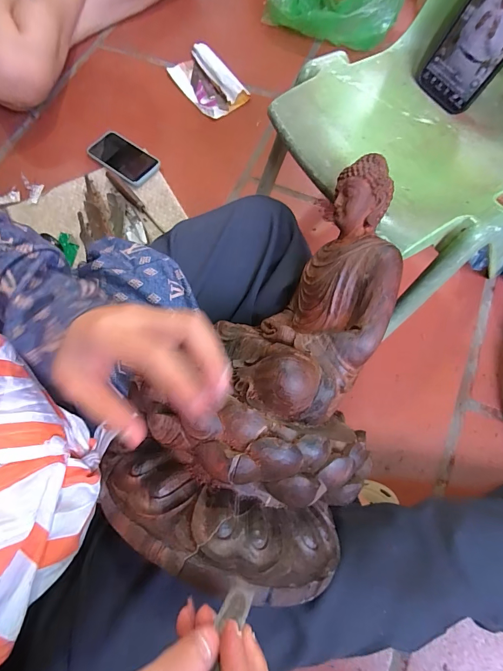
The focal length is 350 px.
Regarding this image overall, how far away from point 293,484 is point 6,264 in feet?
0.853

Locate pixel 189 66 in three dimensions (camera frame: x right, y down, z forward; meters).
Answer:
(-0.148, -0.640, 0.832)

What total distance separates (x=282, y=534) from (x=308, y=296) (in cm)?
21.2

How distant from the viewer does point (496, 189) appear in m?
0.382

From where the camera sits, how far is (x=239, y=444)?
24.6 centimetres

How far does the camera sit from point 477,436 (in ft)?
1.768

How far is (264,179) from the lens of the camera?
0.589m

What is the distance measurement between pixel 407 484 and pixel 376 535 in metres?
0.207

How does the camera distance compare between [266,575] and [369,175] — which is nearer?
[266,575]

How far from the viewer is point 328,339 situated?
30.8cm

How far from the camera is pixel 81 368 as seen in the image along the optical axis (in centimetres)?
21.9

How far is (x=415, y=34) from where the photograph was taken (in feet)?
1.459

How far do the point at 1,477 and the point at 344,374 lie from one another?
267 mm

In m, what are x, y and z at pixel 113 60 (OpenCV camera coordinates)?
(-0.338, -0.675, 0.857)

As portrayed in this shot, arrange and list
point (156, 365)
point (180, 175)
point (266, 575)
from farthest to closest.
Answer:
1. point (180, 175)
2. point (266, 575)
3. point (156, 365)

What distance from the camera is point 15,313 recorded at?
0.237 metres

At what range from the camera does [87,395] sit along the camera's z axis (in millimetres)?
220

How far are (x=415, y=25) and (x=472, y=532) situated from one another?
60.5 cm

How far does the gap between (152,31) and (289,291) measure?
0.925m

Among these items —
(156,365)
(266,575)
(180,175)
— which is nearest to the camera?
(156,365)

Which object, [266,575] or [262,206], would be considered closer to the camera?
[266,575]

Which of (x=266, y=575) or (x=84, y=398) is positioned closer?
(x=84, y=398)

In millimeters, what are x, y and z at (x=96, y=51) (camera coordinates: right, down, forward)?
(-384, -706, 867)
